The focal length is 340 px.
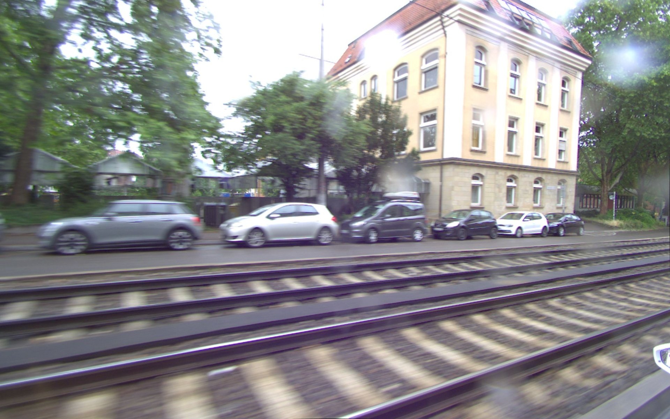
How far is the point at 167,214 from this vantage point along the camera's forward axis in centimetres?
1004

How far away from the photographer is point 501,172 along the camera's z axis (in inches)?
1005

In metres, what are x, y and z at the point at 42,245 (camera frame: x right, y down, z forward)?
(-8.48, 0.91, 9.87)

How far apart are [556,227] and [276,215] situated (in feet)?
60.1

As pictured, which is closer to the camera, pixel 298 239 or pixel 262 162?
pixel 298 239

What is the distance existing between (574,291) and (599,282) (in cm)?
139

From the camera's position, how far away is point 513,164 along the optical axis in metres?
25.9

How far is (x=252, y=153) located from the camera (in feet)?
51.5

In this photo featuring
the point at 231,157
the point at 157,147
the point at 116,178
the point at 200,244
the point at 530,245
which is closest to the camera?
the point at 200,244

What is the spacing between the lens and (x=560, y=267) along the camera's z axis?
7953 millimetres

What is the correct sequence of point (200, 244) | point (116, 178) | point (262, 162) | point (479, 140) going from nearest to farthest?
point (200, 244) < point (262, 162) < point (116, 178) < point (479, 140)

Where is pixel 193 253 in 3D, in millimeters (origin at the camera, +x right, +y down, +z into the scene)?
(-3683, 1017, 8759)

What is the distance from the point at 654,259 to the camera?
35.2 feet

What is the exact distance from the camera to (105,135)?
1175cm

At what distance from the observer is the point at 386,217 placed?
14.1 metres

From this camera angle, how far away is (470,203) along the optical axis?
951 inches

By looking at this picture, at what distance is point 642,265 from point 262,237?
1134cm

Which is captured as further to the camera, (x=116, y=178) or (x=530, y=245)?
(x=116, y=178)

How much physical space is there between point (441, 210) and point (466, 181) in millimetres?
2578

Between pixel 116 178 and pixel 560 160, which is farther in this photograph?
pixel 560 160

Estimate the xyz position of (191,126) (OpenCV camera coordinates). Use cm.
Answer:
(-574, -322, 1345)

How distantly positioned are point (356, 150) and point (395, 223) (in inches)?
172

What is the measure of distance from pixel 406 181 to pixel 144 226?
17.2 metres
